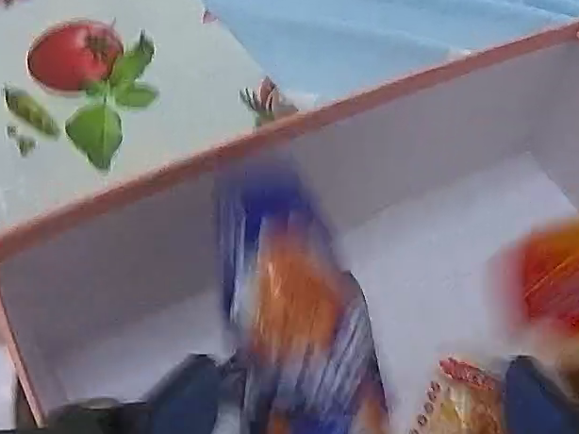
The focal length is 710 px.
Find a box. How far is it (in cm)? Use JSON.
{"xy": [436, 169], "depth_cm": 41.2}
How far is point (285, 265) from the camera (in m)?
0.151
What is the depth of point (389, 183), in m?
0.395
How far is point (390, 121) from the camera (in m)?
0.349
